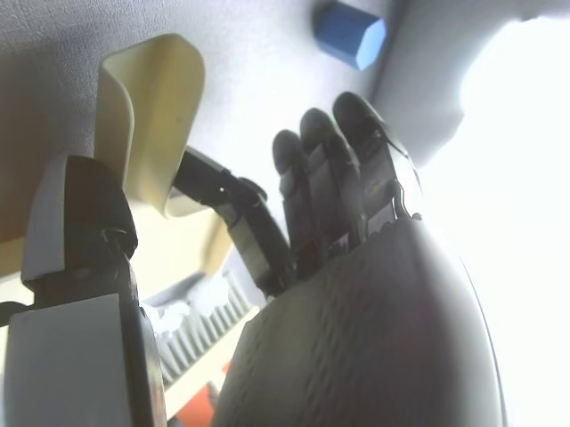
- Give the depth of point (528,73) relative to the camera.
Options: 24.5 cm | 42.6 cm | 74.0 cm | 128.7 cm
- 24.5 cm
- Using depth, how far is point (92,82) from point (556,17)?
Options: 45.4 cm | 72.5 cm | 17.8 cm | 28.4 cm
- 28.4 cm
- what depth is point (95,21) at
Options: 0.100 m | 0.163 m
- 0.100 m
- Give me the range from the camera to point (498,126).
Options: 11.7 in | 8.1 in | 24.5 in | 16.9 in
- 11.7 in
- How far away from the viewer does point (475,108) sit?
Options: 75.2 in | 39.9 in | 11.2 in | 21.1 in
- 11.2 in
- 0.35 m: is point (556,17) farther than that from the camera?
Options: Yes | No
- No
